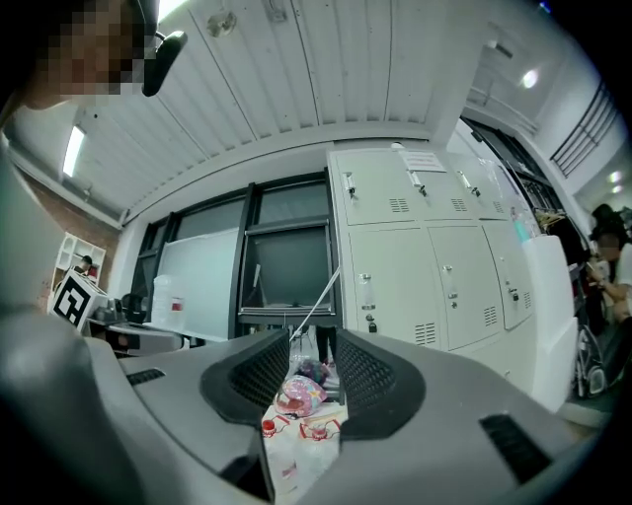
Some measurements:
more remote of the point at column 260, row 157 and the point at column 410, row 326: The point at column 260, row 157
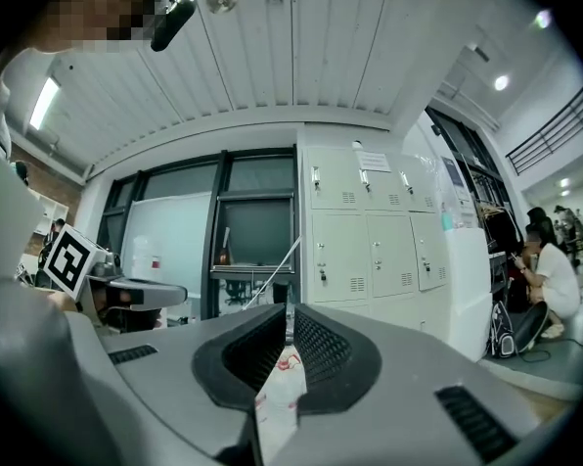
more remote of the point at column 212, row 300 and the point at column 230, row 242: The point at column 230, row 242
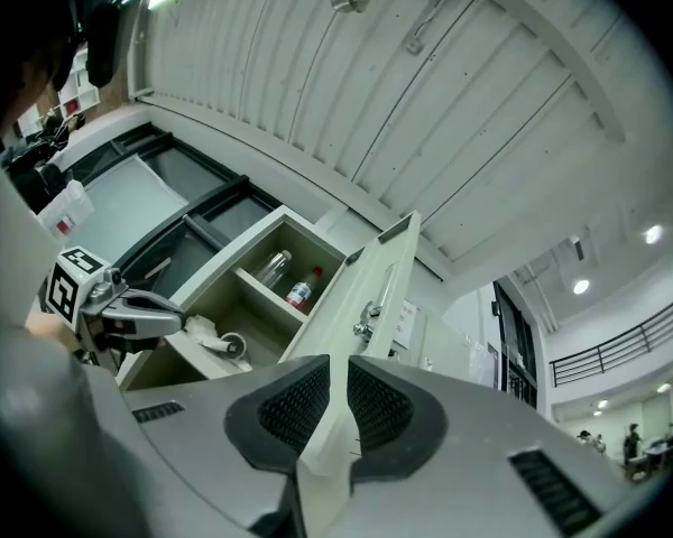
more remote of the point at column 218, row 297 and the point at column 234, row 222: The point at column 234, row 222
